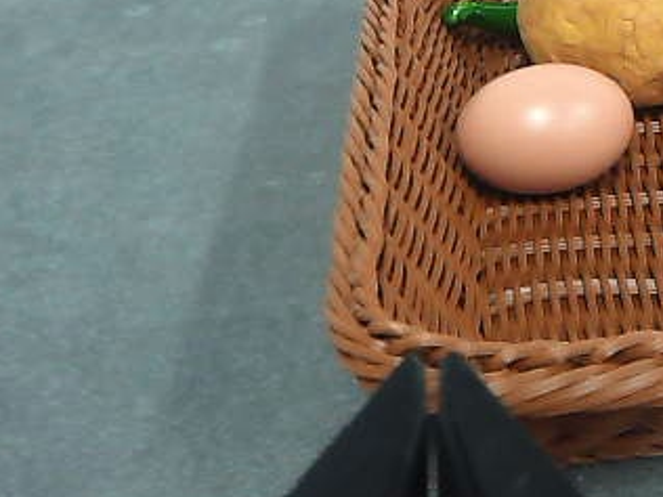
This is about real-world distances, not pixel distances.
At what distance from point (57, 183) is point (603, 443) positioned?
258mm

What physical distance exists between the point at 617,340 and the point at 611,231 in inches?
4.50

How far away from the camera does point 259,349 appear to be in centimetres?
30.8

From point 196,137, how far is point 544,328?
0.652ft

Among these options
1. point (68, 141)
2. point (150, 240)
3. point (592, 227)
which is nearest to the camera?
point (592, 227)

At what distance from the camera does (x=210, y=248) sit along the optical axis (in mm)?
354

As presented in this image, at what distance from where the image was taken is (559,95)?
0.302m

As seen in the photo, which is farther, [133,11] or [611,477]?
[133,11]

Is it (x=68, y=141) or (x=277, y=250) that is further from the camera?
(x=68, y=141)

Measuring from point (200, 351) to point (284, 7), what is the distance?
0.852 ft

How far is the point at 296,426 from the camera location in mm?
281

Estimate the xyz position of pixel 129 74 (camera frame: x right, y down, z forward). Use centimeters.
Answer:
(-9.9, -8.6, 47.7)

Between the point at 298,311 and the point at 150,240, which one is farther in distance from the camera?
the point at 150,240

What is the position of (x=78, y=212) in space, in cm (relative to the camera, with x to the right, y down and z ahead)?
(-9.8, -1.5, 38.6)

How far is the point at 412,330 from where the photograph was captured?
21.0 cm

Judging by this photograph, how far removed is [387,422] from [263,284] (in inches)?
9.07

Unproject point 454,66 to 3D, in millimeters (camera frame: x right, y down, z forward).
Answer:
(50, -74, 380)

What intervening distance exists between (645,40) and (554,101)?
0.152ft

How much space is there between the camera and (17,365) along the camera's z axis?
1.060 ft

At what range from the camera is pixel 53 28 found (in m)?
0.539

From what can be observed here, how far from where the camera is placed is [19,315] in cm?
34.2

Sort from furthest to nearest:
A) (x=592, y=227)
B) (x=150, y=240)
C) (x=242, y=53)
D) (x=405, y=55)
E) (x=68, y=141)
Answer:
(x=242, y=53), (x=68, y=141), (x=150, y=240), (x=405, y=55), (x=592, y=227)

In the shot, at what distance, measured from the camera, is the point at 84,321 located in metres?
0.334
